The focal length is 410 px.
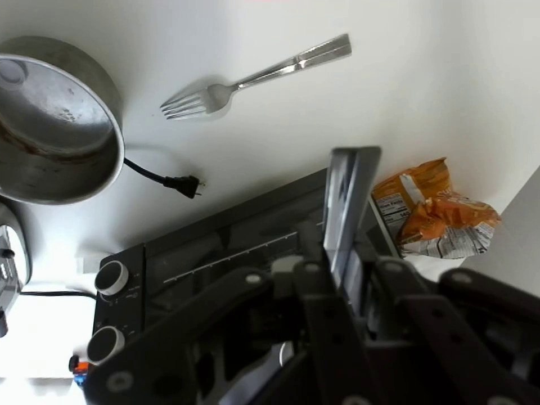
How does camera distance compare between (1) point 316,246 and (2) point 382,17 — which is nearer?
(1) point 316,246

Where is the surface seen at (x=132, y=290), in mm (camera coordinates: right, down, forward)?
(-165, 106, 488)

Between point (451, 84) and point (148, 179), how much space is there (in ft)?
1.189

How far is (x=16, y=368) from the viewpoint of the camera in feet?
2.427

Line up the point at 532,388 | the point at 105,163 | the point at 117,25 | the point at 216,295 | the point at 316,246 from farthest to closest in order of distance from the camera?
the point at 105,163 > the point at 117,25 > the point at 316,246 > the point at 216,295 > the point at 532,388

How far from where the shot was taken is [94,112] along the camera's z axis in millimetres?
426

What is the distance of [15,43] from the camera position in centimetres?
35.2

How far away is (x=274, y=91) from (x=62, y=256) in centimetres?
37.0

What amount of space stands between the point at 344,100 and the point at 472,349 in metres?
0.402

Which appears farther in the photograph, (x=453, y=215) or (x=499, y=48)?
(x=453, y=215)

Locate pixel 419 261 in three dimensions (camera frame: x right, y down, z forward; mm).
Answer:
(236, 94, 662)

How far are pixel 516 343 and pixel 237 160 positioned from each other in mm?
411

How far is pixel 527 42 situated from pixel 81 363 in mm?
803

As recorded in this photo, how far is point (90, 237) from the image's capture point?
544 mm

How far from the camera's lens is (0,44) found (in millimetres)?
368

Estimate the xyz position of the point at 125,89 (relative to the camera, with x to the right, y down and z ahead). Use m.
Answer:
(-0.149, -0.116, 0.421)

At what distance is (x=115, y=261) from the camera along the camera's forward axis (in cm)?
51.2

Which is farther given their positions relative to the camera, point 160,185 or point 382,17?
point 160,185

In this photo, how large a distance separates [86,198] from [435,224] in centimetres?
39.2

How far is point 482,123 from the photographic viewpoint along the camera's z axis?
0.501 metres

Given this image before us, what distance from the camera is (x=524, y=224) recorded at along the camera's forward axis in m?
1.154

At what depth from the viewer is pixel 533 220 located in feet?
3.686

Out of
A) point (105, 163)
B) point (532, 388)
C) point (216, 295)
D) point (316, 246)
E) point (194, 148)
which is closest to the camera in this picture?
point (532, 388)
